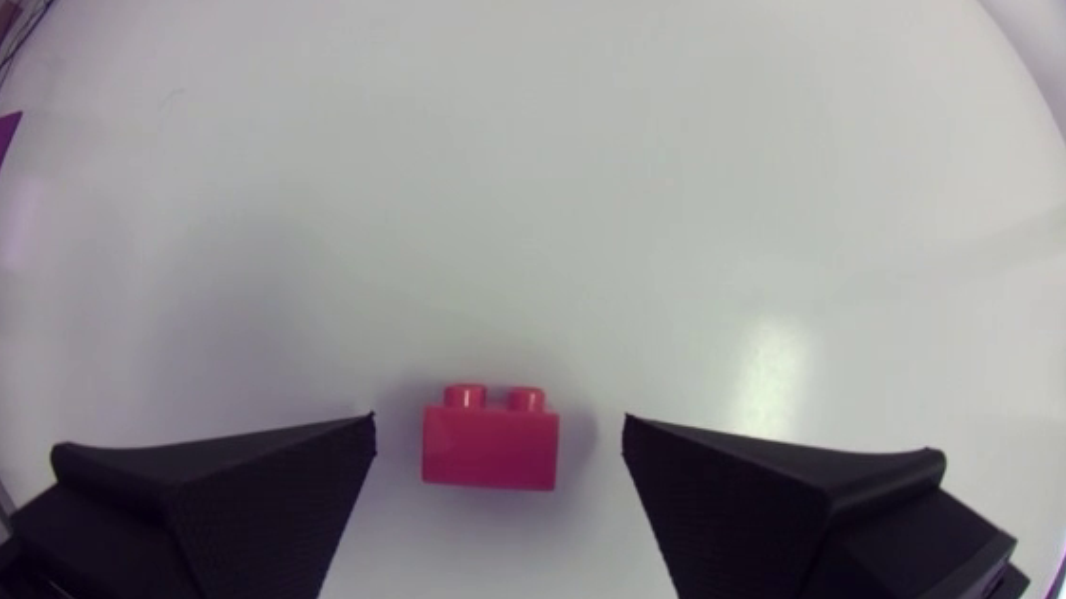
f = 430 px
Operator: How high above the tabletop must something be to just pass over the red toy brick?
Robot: 2.2 cm
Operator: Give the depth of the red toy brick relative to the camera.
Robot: 10.7 cm
